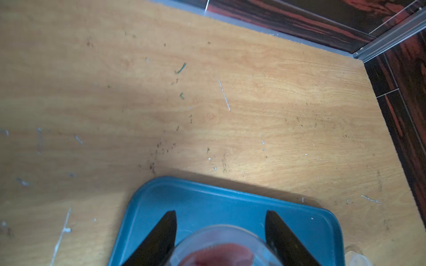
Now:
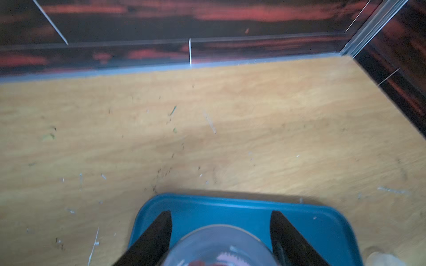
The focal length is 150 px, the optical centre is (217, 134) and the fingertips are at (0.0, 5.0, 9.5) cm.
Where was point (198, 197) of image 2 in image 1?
[205, 185]
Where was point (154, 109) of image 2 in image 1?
[156, 59]
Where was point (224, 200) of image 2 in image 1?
[232, 192]
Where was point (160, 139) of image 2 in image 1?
[163, 104]
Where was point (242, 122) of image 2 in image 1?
[259, 105]
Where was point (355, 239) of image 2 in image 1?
[342, 241]
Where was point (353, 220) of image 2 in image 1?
[340, 222]
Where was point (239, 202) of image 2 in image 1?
[248, 195]
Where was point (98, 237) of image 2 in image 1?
[69, 222]
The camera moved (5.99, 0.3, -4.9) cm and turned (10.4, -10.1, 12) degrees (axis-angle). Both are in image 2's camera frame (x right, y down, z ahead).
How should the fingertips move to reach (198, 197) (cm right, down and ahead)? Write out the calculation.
Match in image 1: (205, 185)
Lens distortion: small
Corrected for the turn = (205, 185) rotated by (-10.4, 10.1, -12) degrees = (246, 217)
Disparity in x = 246 - 198 = 48 px
Pixels from centre = 246 - 217 = 29 px
Depth = (focal length · move right - pixels from centre · move ahead) / disparity = (150 · 5.99 - 29 · (-4.9)) / 48 = (898.5 - (-142.1)) / 48 = 1040.6 / 48 = 21.7 cm
Right of the camera ≈ -2.9 cm
Down from the camera ≈ 8.5 cm
From the fingertips = (right, down, depth) - fingertips = (-2.9, 8.5, 21.7) - (0.0, 5.0, 9.5) = (-2.9, 3.5, 12.2) cm
Would closing now pinch that exact spot? no
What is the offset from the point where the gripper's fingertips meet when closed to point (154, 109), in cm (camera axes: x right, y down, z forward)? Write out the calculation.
Match in image 1: (156, 59)
Lens distortion: small
Corrected for the turn = (156, 59) rotated by (-10.4, 10.1, -12) degrees = (178, 103)
Disparity in x = 178 - 154 = 24 px
Pixels from centre = 178 - 217 = -39 px
Depth = (focal length · move right - pixels from centre · move ahead) / disparity = (150 · 5.99 - (-39) · (-4.9)) / 24 = (898.5 - 191.1) / 24 = 707.4 / 24 = 29.5 cm
Right of the camera ≈ -12.6 cm
Down from the camera ≈ -4.7 cm
From the fingertips = (right, down, depth) - fingertips = (-12.6, -4.7, 29.5) - (0.0, 5.0, 9.5) = (-12.6, -9.7, 20.0) cm
Would closing now pinch that exact spot? no
